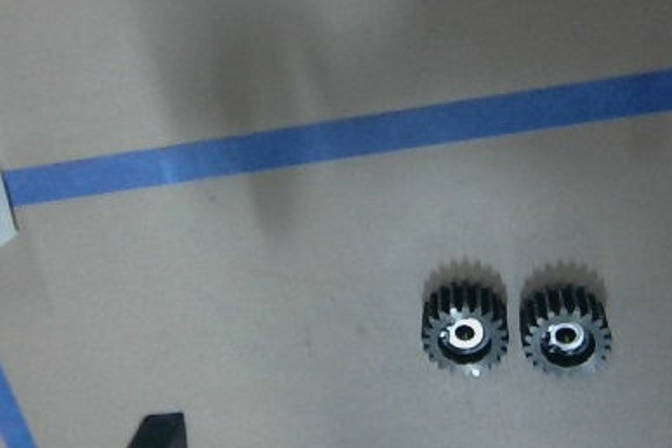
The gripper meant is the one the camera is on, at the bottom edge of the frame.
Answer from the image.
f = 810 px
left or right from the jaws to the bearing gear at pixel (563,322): right
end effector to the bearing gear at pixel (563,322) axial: 1.4 inches
